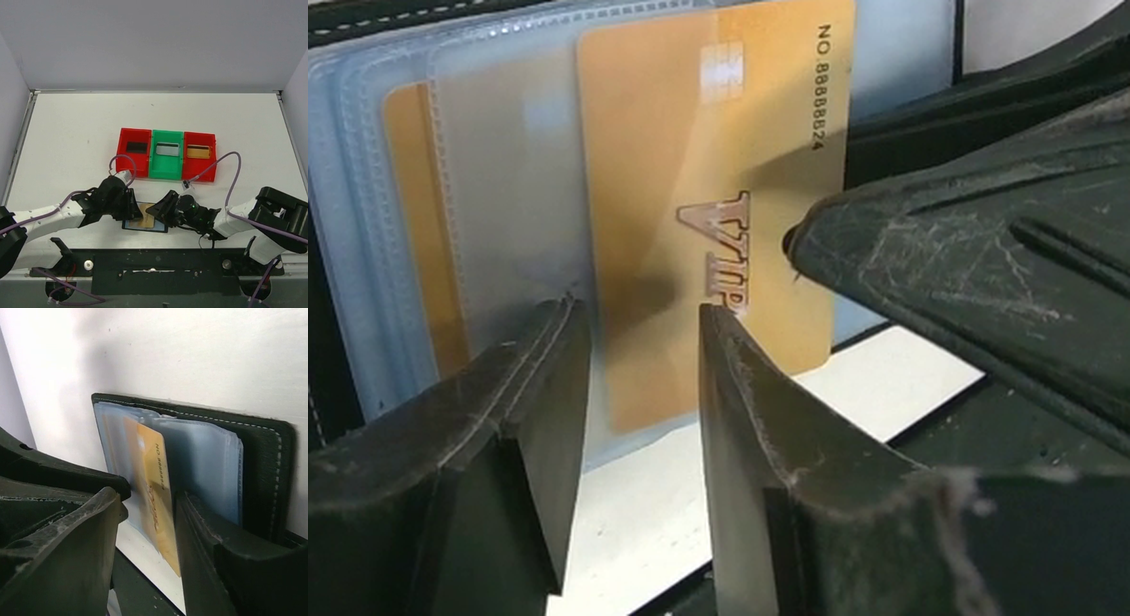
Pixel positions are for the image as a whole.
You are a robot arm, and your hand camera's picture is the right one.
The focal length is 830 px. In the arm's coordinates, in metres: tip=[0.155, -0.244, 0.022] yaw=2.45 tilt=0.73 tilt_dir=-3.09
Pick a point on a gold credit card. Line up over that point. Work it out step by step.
Gold credit card: at (710, 188)
Where the gripper would land: (613, 297)
Offset right in the image ≈ 0.020 m
Offset up in the image ≈ 0.019 m
Image right, in the arm's axes = (cos(yaw), sin(yaw)) = (cos(2.45), sin(2.45)) = (-0.770, 0.638)
Image up, in the arm's axes = (-sin(yaw), cos(yaw)) = (-0.638, -0.770)
Move = offset right · image right + offset up · image up = 0.020 · (-0.770, 0.638) + 0.019 · (-0.638, -0.770) = (-0.028, -0.002) m
Target = tip + move = (0.155, -0.244) + (-0.028, -0.002) = (0.127, -0.246) m
Distance to move = √((-0.028)² + (-0.002)²) = 0.028 m
Already lined up (within 0.02 m)? 0.028 ≥ 0.02, so no
